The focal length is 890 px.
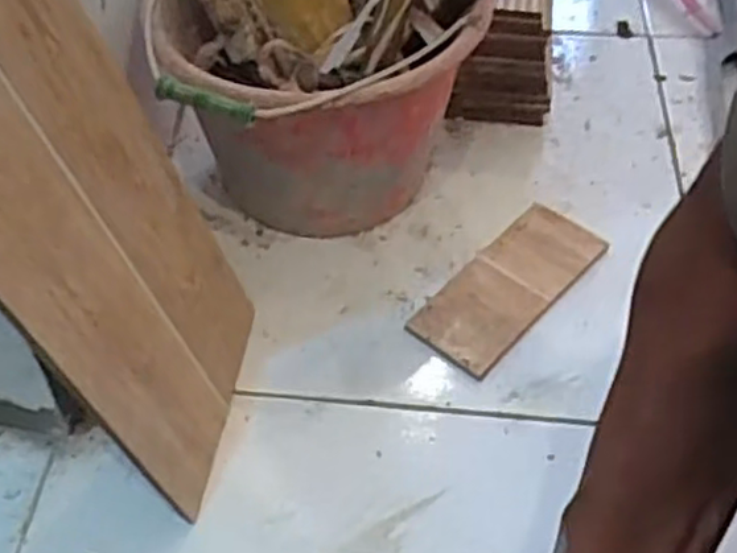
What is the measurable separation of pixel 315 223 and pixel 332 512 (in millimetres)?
262

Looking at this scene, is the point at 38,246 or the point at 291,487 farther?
the point at 291,487

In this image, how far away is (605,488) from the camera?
0.37 metres

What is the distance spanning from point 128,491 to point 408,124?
349 millimetres

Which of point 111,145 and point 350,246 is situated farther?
point 350,246

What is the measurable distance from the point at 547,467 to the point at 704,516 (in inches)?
11.29

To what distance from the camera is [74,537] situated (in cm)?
62.8

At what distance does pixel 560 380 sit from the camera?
0.71 meters

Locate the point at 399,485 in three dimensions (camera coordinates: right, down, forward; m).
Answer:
(0.021, 0.149, 0.653)

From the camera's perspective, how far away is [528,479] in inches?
25.84

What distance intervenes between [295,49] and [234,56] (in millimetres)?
65

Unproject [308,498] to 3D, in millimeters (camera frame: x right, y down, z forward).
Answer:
(-44, 159, 646)

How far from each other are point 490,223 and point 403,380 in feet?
0.61

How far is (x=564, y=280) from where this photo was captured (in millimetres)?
767

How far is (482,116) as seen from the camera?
2.963ft

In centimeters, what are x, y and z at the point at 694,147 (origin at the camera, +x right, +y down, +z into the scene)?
(31.5, -12.7, 89.4)

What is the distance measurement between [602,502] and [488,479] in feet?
0.97

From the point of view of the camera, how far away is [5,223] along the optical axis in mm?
458

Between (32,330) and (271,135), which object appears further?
(271,135)

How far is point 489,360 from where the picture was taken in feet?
2.36

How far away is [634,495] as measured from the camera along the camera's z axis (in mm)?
362

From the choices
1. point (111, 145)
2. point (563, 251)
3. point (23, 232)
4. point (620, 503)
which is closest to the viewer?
point (620, 503)

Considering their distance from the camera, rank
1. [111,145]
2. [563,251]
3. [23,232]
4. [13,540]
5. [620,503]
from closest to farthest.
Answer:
[620,503] < [23,232] < [111,145] < [13,540] < [563,251]
